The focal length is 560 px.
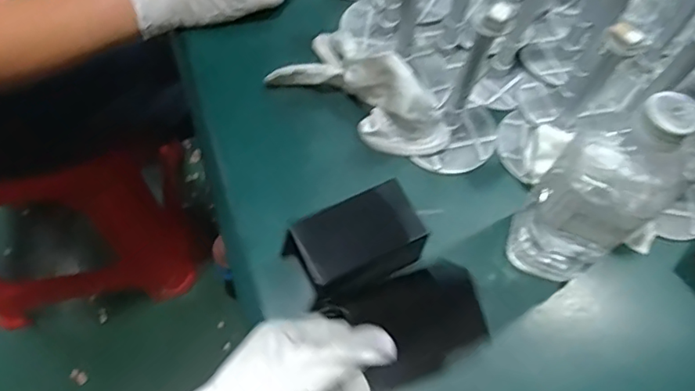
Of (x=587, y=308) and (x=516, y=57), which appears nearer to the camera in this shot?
(x=587, y=308)

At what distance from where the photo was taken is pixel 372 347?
367 mm

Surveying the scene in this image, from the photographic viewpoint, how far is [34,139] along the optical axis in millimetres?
668

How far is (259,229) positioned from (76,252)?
0.893 m

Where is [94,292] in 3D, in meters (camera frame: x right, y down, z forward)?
(-0.515, 0.197, 1.139)

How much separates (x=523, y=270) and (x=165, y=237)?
894 mm

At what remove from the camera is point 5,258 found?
1.236 metres

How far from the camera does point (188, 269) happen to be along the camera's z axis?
1.199 metres

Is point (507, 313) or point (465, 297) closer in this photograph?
point (465, 297)

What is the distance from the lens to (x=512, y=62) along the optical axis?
57.5 centimetres

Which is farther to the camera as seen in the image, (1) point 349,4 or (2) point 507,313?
(1) point 349,4

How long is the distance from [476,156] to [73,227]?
0.987 meters

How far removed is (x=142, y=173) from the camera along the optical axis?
1186 millimetres

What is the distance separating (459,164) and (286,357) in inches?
10.10

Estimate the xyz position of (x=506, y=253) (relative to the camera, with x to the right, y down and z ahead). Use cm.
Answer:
(13.6, 5.0, 47.8)

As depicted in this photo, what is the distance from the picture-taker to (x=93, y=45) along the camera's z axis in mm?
528

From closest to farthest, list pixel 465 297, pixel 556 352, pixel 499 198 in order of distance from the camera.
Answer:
1. pixel 465 297
2. pixel 556 352
3. pixel 499 198

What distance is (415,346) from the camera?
1.319ft

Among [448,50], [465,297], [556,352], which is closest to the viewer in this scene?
[465,297]

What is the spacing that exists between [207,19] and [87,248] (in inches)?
32.15

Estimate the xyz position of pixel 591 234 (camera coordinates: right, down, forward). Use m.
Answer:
(0.169, 0.027, 0.389)

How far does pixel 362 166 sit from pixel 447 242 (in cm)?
10.4

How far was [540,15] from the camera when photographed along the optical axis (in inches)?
24.18
